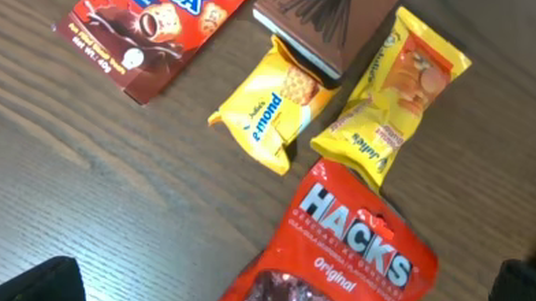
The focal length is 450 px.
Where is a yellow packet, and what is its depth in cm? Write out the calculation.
Location: (419, 62)
Edges: (349, 164), (436, 33)
Size in pixels = √((436 - 349)² + (164 - 33)²) = 157 px
True size ≈ 11.2 cm
Depth = focal length × true size / size in pixels = 450 × 11.2 / 157 = 32.1 cm
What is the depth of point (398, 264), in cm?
29.8
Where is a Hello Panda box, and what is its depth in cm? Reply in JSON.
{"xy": [138, 26], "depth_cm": 27.3}
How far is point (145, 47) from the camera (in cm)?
27.2
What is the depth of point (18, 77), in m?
0.302
